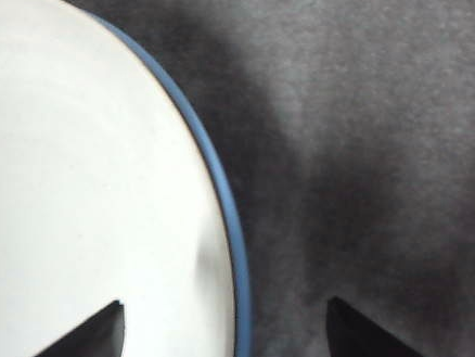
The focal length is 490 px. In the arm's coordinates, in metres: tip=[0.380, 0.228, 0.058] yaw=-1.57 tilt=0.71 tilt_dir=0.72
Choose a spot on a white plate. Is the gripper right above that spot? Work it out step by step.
White plate: pixel (31, 212)
Going straight down, the gripper lands at: (230, 315)
Error right in the image ≈ -0.085 m
Error up in the image ≈ 0.031 m
Image right, in the arm's axes = (cos(yaw), sin(yaw)) = (cos(-1.57), sin(-1.57)) = (0.001, -1.000)
Image up, in the arm's axes = (-sin(yaw), cos(yaw)) = (1.000, 0.001)
Move = error right × image right + error up × image up = -0.085 × (0.001, -1.000) + 0.031 × (1.000, 0.001) = (0.031, 0.085) m
New position = tip + move = (0.380, 0.228) + (0.031, 0.085) = (0.411, 0.313) m
Distance to move = √(0.031² + 0.085²) = 0.090 m
Lined up (within 0.02 m)? 0.090 ≥ 0.02, so no
